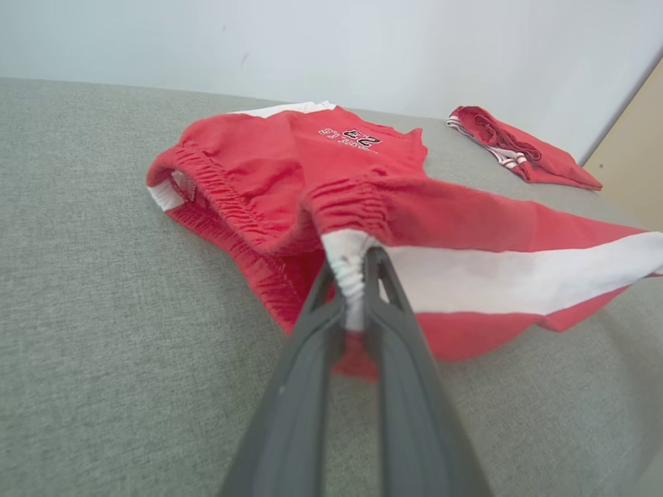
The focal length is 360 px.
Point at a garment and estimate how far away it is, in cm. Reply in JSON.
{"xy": [555, 260], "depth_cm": 21.1}
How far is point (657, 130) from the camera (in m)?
1.103
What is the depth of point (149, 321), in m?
0.163
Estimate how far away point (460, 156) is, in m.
0.442
